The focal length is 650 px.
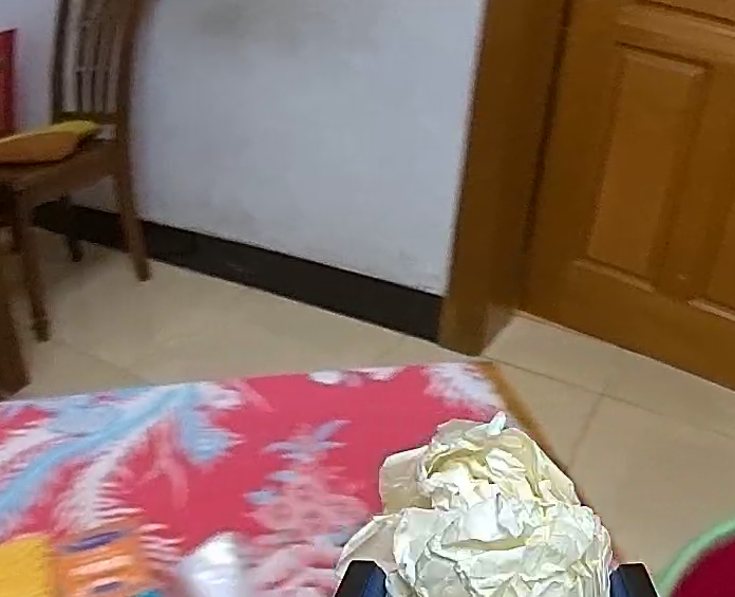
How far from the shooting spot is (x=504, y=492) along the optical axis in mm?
103

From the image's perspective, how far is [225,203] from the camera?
176.8 cm

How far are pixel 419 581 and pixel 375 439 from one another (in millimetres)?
307

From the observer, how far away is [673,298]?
57.72 inches

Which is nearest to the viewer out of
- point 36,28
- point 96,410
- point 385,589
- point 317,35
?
point 385,589

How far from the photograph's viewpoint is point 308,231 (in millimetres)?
1669

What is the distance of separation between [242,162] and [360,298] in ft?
1.59

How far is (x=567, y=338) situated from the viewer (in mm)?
1612

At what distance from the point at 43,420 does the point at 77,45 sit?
166.1 centimetres

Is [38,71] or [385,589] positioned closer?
[385,589]

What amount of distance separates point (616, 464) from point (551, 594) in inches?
48.25

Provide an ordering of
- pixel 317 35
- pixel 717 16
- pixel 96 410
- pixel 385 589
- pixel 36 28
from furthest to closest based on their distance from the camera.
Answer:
pixel 36 28 > pixel 317 35 > pixel 717 16 > pixel 96 410 > pixel 385 589

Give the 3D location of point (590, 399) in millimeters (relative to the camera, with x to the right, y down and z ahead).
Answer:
(498, 222, 1385)

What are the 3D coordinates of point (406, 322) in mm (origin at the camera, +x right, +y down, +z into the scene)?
(95, 60, 1607)

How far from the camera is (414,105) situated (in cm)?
139.3

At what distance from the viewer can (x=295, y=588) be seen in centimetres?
29.3

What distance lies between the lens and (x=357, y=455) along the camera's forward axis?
38.2cm

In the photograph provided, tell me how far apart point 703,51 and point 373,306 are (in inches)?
39.35

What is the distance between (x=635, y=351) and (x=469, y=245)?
53.2 cm

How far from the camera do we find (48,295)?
70.66 inches

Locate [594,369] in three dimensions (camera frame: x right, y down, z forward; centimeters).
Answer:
(54.0, 16.4, 149.0)

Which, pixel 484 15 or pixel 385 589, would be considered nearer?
pixel 385 589

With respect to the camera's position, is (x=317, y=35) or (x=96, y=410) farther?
(x=317, y=35)
